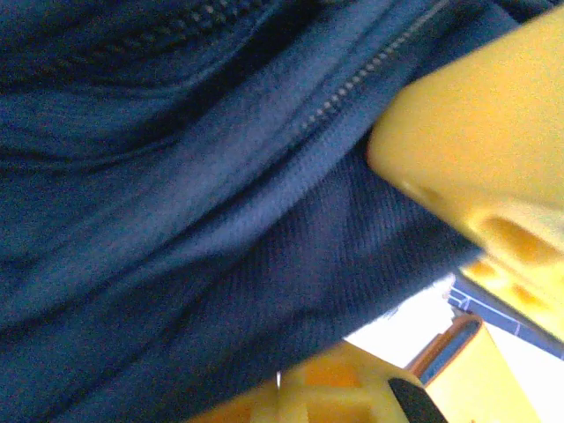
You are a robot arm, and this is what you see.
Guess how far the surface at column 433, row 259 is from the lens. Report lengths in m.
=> About 0.06 meters.
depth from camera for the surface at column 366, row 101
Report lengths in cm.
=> About 6 centimeters.
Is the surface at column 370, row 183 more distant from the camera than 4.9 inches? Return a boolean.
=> False
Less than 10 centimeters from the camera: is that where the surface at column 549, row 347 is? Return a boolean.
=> False
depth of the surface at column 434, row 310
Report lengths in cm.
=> About 23 centimeters from the camera.
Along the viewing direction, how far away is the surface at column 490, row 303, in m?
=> 0.24 meters, roughly.
